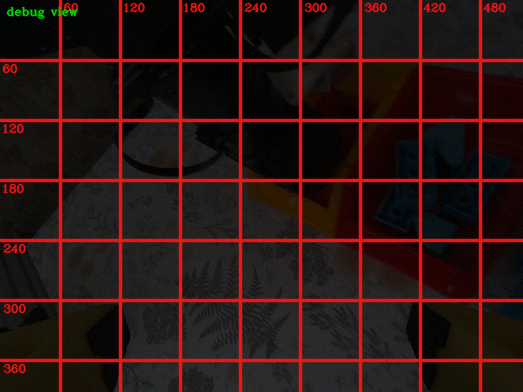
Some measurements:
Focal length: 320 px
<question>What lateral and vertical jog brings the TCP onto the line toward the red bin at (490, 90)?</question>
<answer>Approximately 19.5 cm right and 3.9 cm up.</answer>
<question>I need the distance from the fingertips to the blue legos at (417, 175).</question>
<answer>Around 23.6 cm, I'd say.</answer>
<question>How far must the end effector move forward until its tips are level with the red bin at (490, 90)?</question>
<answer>Roughly 21.2 cm.</answer>
